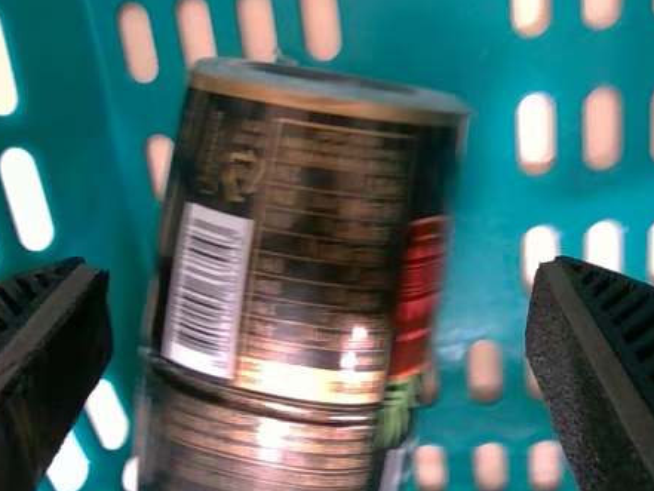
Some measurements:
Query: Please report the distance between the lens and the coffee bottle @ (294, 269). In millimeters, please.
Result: 102 millimeters, roughly.
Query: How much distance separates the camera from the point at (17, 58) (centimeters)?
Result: The camera is 14.2 centimeters from the point at (17, 58).
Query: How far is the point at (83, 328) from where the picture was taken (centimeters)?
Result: About 10.5 centimeters from the camera.
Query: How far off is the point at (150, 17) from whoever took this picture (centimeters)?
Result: Estimated at 16.2 centimeters.
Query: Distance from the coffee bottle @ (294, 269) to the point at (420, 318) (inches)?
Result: roughly 1.0 inches
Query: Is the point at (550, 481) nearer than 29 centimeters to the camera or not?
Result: Yes
